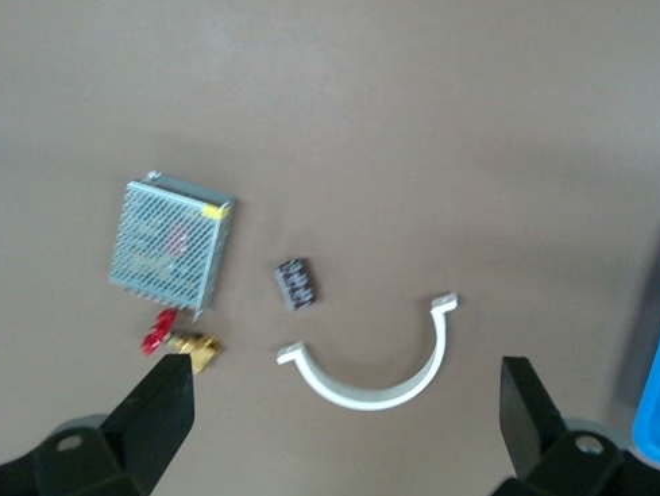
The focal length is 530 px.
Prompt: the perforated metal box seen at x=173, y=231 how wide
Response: About 10.6 cm, judging by the image.

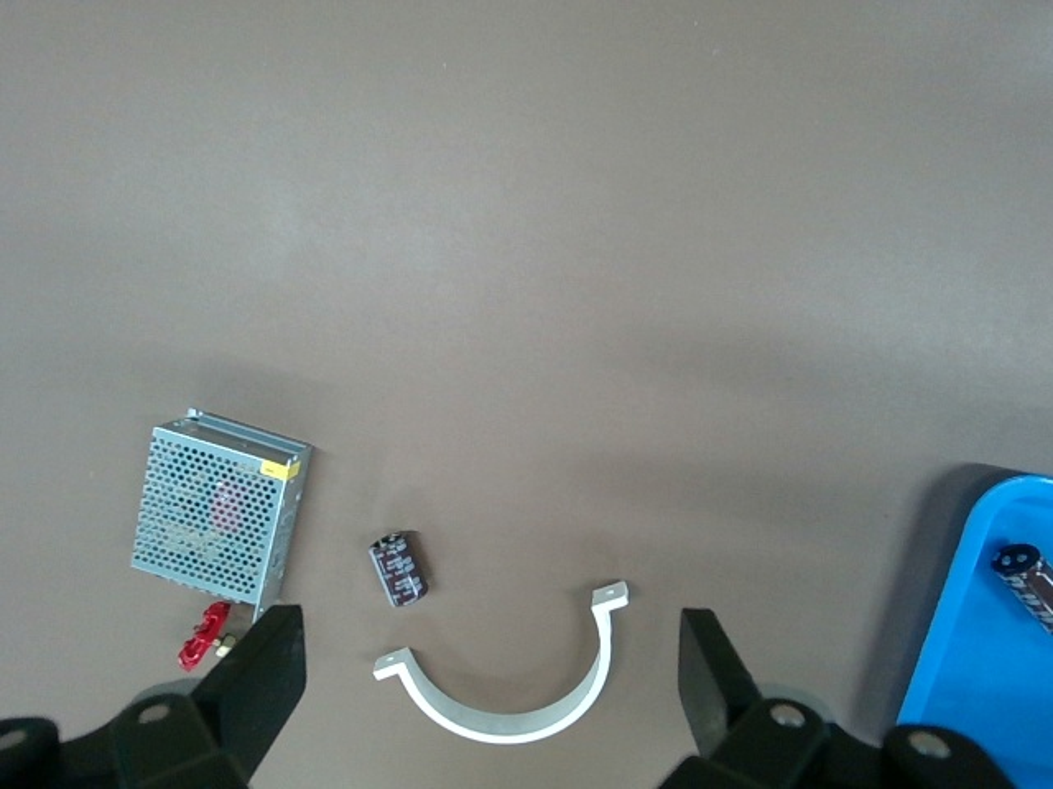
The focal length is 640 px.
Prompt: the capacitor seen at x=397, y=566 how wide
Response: About 2.9 cm, judging by the image.

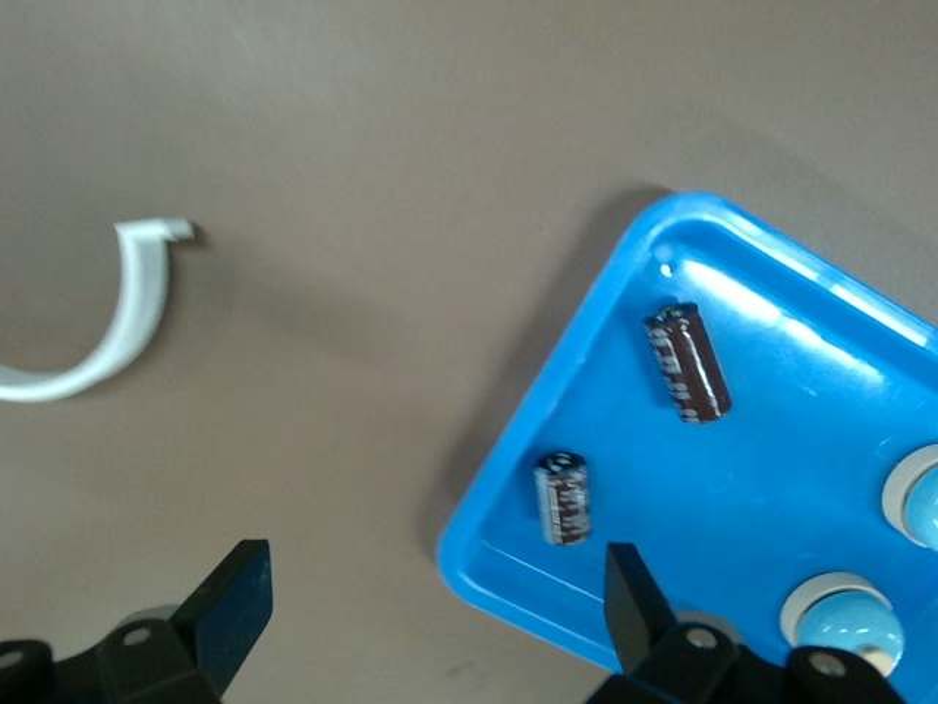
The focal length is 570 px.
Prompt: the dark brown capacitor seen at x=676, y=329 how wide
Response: About 2.8 cm, judging by the image.

